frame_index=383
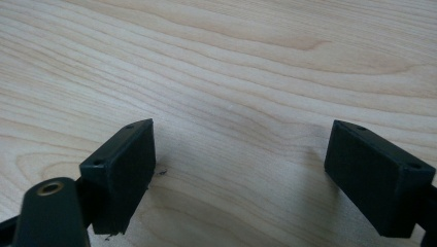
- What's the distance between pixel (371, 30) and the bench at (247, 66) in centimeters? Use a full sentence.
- The real-world distance between pixel (371, 30) and the bench at (247, 66) is approximately 8.7 cm.
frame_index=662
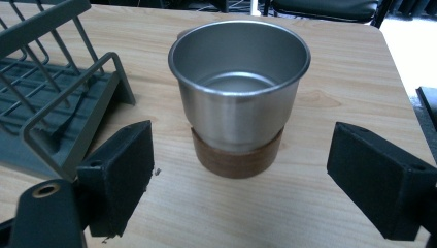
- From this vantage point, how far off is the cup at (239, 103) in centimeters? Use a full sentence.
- The camera is separated from the cup at (239, 103) by 10.8 cm.
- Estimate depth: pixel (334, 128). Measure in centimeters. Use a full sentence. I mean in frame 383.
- Pixel (334, 128) lies at roughly 8.5 cm from the camera.
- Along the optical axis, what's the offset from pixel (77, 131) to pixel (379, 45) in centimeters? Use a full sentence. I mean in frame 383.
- Along the optical axis, pixel (379, 45) is offset behind pixel (77, 131) by 2.7 cm.
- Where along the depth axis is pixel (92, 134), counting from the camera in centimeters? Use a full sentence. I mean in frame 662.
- The camera is separated from pixel (92, 134) by 17.8 cm.
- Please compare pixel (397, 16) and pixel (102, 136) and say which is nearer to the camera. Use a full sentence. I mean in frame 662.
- Between pixel (397, 16) and pixel (102, 136), the one that comes first in depth is pixel (102, 136).
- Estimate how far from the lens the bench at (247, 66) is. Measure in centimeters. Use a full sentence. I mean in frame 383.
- The z-distance from the camera to the bench at (247, 66) is 12.9 cm.
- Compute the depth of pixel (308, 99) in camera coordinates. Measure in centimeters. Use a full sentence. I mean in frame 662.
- Seen from the camera, pixel (308, 99) lies at a depth of 21.7 cm.
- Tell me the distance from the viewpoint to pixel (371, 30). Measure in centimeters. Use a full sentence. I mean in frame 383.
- Pixel (371, 30) sits 14.3 cm from the camera.
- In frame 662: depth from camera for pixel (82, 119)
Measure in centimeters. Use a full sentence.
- The z-distance from the camera to pixel (82, 119) is 17.4 cm.
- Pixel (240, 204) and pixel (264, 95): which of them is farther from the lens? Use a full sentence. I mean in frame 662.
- Out of pixel (240, 204) and pixel (264, 95), the one further from the camera is pixel (240, 204).
